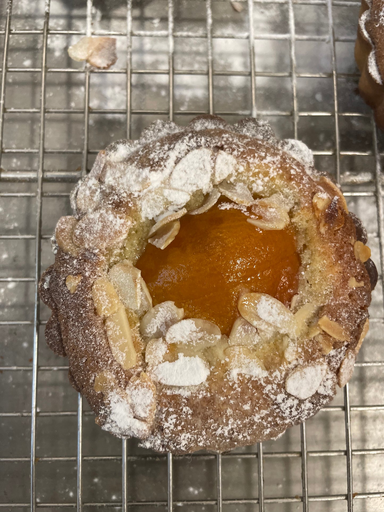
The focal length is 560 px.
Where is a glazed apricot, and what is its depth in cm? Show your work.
Location: (220, 265)
Opposite edges: (142, 274), (297, 257)
Span in pixels = sqrt((297 - 142)^2 + (274 - 257)^2) = 156 px
Physical span ≈ 3.9 cm
Depth = focal length * physical span / span in pixels = 560 * 3.9 / 156 = 14.0 cm
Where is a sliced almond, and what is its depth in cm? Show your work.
Location: (121, 339)
Opposite edges: (115, 313), (127, 369)
Span in pixels = sqrt((127 - 115)^2 + (369 - 313)^2) = 57 px
Physical span ≈ 1.5 cm
Depth = focal length * physical span / span in pixels = 560 * 1.5 / 57 = 14.7 cm
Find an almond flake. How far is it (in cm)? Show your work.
Location: (166, 220)
Opposite edges: (147, 235), (185, 209)
Span in pixels = sqrt((185 - 147)^2 + (235 - 209)^2) = 46 px
Physical span ≈ 1.2 cm
Depth = focal length * physical span / span in pixels = 560 * 1.2 / 46 = 14.6 cm
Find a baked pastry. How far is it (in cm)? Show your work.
Location: (208, 287)
Opposite edges: (170, 448), (249, 118)
Span in pixels = sqrt((249 - 170)^2 + (448 - 118)^2) = 339 px
Physical span ≈ 8.8 cm
Depth = focal length * physical span / span in pixels = 560 * 8.8 / 339 = 14.5 cm
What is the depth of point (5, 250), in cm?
19.4
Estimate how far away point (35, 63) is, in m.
0.20
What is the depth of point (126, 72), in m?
0.19
